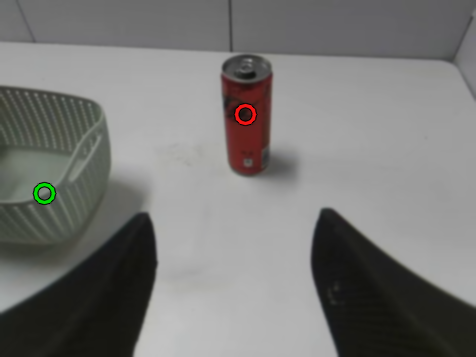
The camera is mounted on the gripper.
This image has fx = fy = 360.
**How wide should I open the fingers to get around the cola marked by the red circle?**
About 5.2 cm

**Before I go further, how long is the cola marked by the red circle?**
About 14.5 cm

